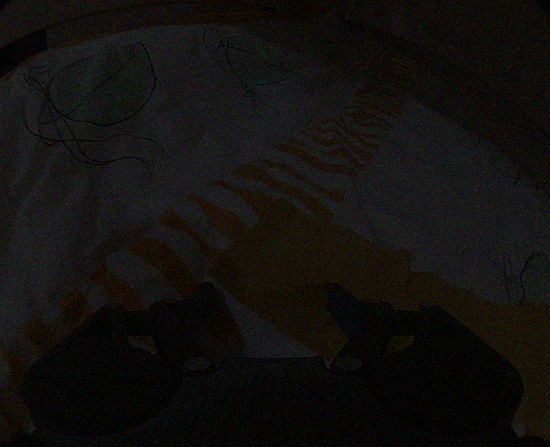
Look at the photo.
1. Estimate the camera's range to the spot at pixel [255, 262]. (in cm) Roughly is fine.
15 cm or so.
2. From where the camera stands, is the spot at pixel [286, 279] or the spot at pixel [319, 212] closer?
The spot at pixel [286, 279].
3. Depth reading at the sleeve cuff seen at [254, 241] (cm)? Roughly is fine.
It's about 16 cm away.
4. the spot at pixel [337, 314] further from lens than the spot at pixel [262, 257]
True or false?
False
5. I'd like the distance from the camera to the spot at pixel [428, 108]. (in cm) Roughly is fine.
Depth: 51 cm.
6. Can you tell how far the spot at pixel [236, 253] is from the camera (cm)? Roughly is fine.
I'd say 15 cm.
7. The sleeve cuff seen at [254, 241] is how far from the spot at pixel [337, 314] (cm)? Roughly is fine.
7 cm
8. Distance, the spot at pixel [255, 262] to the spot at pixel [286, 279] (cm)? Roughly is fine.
Approximately 2 cm.
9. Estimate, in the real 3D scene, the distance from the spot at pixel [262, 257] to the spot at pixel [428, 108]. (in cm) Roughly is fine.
My estimate is 63 cm.
